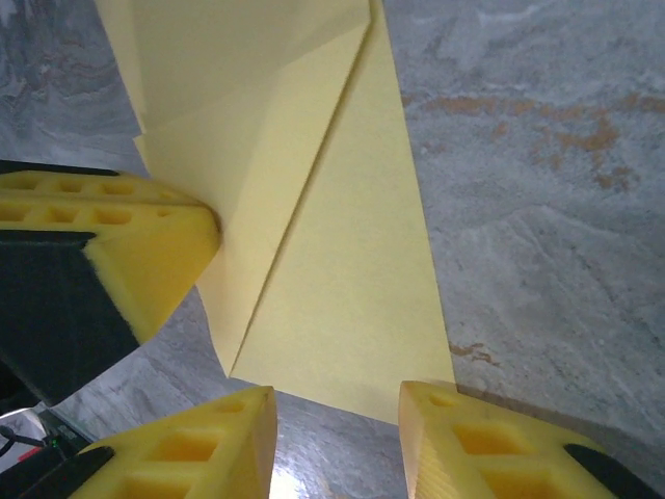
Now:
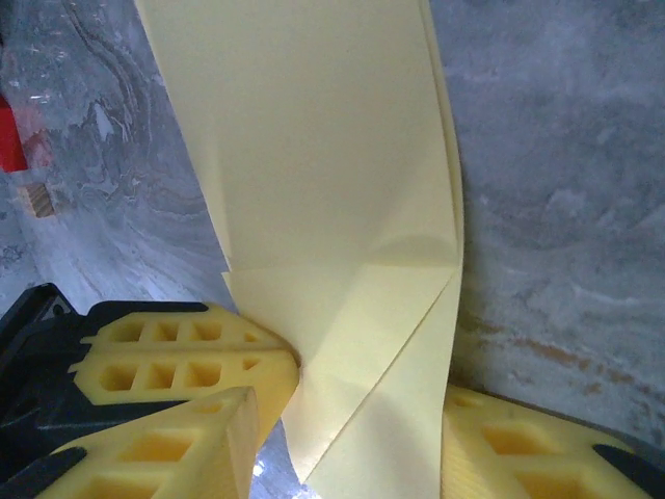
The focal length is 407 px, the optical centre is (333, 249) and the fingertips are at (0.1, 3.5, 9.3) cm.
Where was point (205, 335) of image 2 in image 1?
[113, 191]
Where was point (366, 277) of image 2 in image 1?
[281, 83]
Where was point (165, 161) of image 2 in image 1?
[75, 28]
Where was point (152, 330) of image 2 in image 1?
[50, 183]
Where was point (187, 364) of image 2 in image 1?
[92, 208]
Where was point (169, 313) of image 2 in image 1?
[72, 174]
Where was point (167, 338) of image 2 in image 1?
[69, 190]
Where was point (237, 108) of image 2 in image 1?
out of view
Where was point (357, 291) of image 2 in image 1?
[273, 107]
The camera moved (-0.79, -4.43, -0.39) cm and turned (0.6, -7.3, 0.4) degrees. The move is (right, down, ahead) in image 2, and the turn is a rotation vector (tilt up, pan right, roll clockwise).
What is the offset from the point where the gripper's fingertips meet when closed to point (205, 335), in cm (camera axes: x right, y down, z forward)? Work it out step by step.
In image 1: (113, 191)
Lens distortion: small
Without the rotation = (113, 191) rotated by (-0.6, 7.3, -0.4) degrees = (176, 200)
Shift in y = 200 − 335 = -135 px
Pixels from centre = 200 − 249 = -49 px
Depth = (focal length × move down − pixels from centre × move ahead) / shift = (407 × (-4.43) − (-49) × (-0.39)) / (-135) = (-1803.01 − 19.11) / (-135) = -1822.12 / (-135) = 13.5 cm
Right of the camera = (x − centre x) × depth / focal length = (205 − 333) × 13.5 / 407 = -4.2 cm
Down from the camera = (y − centre y) × depth / focal length = (335 − 249) × 13.5 / 407 = 2.9 cm
From the fingertips = (right, down, depth) − fingertips = (-4.2, 2.9, 13.5) − (0.1, 3.5, 9.3) = (-4.3, -0.6, 4.2) cm
Between the fingers? no
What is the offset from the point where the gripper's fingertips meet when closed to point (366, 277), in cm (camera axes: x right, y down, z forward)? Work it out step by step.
In image 1: (281, 83)
Lens distortion: small
Without the rotation = (281, 83) rotated by (-0.6, 7.3, -0.4) degrees = (332, 89)
Shift in y = 89 − 277 = -188 px
Pixels from centre = 89 − 249 = -160 px
Depth = (focal length × move down − pixels from centre × move ahead) / shift = (407 × (-4.43) − (-160) × (-0.39)) / (-188) = (-1803.01 − 62.4) / (-188) = -1865.41 / (-188) = 9.9 cm
Right of the camera = (x − centre x) × depth / focal length = (366 − 333) × 9.9 / 407 = 0.8 cm
Down from the camera = (y − centre y) × depth / focal length = (277 − 249) × 9.9 / 407 = 0.7 cm
From the fingertips = (right, down, depth) − fingertips = (0.8, 0.7, 9.9) − (0.1, 3.5, 9.3) = (0.7, -2.8, 0.6) cm
Between the fingers? no
